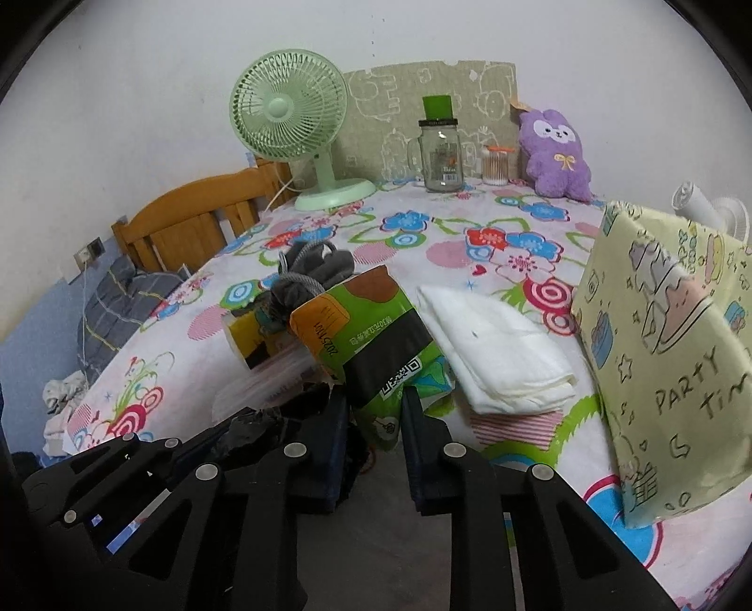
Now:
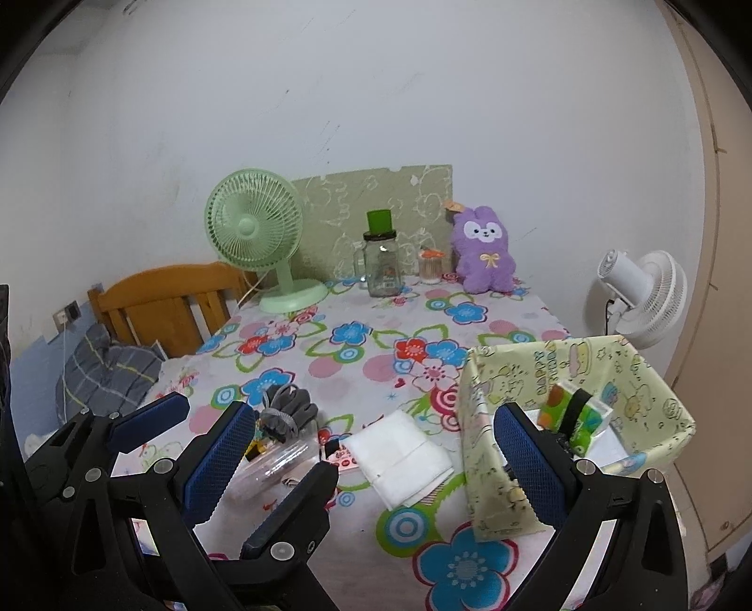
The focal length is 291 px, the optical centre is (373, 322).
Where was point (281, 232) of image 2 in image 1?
[320, 112]
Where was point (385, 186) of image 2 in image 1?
[440, 80]
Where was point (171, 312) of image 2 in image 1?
[198, 231]
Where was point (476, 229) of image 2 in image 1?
[547, 128]
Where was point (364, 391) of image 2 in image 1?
[430, 278]
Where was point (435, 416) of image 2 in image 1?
[535, 313]
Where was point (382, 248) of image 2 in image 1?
[441, 134]
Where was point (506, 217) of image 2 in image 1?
[577, 127]
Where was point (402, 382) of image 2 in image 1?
[482, 269]
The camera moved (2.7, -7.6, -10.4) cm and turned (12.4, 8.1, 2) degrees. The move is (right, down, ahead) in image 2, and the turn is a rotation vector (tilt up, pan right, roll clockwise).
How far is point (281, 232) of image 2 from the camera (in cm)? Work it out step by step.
Same point in image 1: (320, 112)
Lens distortion: too large to triangulate
Depth by eye: about 52.8 cm
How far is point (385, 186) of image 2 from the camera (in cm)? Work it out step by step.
Same point in image 1: (440, 80)
Lens distortion: too large to triangulate
Depth by eye: about 67.0 cm
